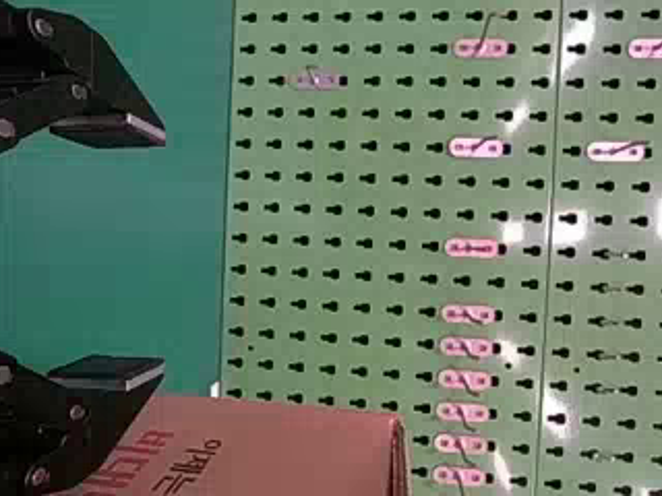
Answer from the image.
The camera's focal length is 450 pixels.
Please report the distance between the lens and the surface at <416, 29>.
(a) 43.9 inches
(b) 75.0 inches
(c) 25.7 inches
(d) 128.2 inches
c
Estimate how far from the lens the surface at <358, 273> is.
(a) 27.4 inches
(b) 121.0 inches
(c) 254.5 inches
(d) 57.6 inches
a
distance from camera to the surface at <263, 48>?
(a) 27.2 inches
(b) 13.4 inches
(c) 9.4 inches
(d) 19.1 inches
a
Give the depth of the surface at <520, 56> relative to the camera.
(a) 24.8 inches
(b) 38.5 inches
a
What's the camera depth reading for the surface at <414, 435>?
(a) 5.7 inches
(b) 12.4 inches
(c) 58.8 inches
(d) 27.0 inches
d
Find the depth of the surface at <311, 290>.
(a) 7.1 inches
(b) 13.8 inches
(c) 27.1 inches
c
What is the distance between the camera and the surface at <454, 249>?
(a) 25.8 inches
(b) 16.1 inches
a
